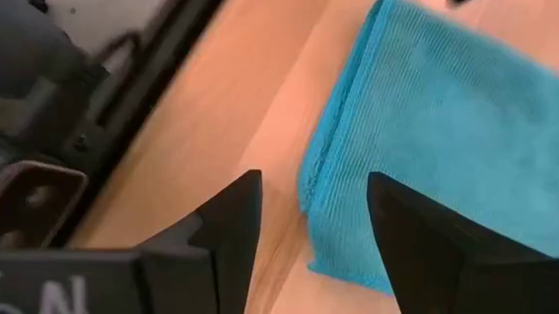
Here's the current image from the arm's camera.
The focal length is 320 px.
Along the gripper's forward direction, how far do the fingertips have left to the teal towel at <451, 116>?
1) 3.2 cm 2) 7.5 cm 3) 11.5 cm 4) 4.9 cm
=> 2
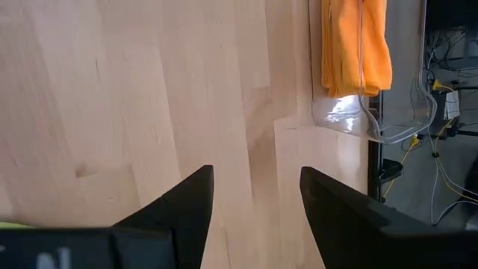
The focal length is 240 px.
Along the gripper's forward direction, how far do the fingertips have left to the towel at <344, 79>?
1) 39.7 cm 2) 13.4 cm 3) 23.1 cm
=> 3
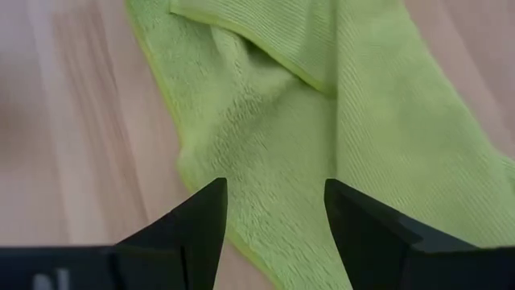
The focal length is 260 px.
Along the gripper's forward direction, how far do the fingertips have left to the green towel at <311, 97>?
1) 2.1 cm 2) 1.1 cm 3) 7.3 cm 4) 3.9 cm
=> 3
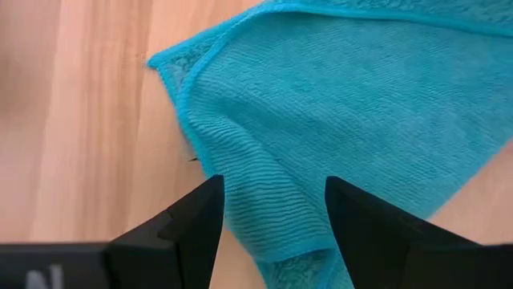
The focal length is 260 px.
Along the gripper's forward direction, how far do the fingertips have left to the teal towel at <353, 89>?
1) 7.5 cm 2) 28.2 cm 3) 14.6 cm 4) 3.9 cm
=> 4
